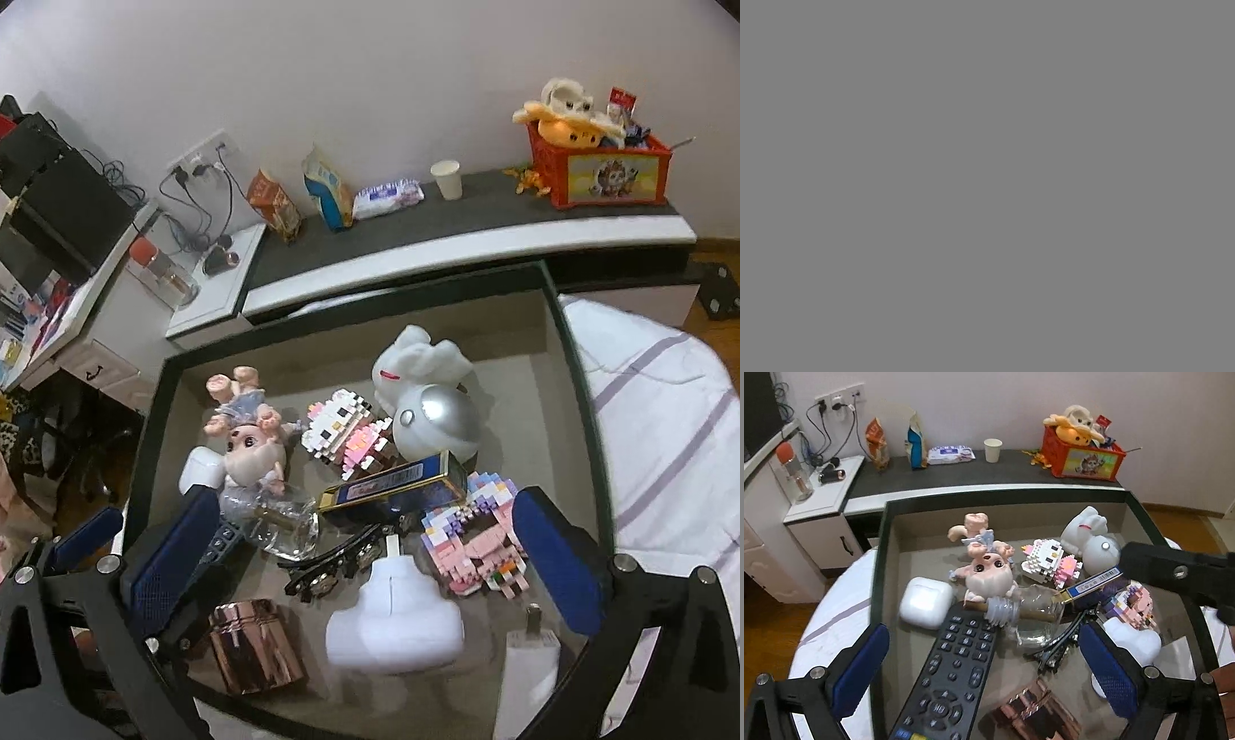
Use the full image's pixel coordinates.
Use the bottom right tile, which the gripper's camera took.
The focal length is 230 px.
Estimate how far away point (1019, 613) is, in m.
0.171
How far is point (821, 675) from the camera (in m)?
0.061
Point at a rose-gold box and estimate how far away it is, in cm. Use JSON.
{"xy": [1034, 718], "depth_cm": 11.3}
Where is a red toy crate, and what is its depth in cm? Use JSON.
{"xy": [1081, 456], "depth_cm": 79.7}
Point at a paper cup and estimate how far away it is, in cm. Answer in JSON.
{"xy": [992, 450], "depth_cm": 86.5}
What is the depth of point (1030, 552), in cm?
21.3
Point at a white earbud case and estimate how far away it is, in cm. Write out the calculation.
Location: (925, 602)
Opposite edges: (920, 627), (934, 579)
Apparent span = sqrt((934 - 920)^2 + (627 - 579)^2) = 50 px
Actual span ≈ 4.2 cm
Depth = focal length * actual span / apparent span = 230 * 4.2 / 50 = 19.3 cm
